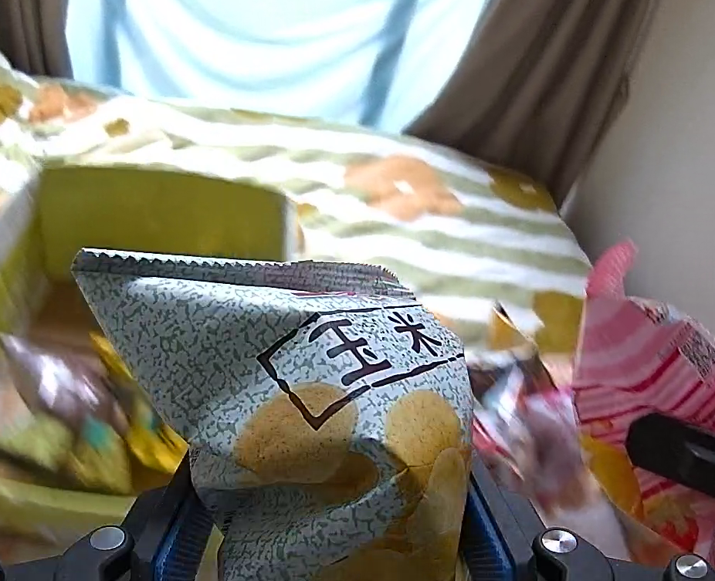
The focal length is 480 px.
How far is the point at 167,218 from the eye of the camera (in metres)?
0.456

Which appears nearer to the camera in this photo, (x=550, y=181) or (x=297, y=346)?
(x=297, y=346)

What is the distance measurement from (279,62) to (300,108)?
0.588 feet

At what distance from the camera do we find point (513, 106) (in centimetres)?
141.7

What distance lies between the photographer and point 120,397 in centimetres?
31.9

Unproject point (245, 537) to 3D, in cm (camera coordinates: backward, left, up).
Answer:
(-8.3, 2.2, -4.8)

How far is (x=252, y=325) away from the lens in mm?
89

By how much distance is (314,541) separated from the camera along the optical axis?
0.251 feet

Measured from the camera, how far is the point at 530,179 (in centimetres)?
148.4

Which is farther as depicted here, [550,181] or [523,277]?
[550,181]

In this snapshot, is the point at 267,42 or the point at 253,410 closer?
the point at 253,410

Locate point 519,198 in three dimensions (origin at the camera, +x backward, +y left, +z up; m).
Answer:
(-1.335, -0.477, 0.277)

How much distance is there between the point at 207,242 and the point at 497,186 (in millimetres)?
1079

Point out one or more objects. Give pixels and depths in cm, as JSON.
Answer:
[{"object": "open yellow-green box", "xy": [150, 235], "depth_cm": 45.9}, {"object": "grey-green speckled chip bag", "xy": [336, 444], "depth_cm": 7.8}]

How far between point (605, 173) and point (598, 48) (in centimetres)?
41.3

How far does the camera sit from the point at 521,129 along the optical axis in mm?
1476

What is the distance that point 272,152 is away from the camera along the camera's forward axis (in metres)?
1.170

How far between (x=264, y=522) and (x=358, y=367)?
0.117 ft
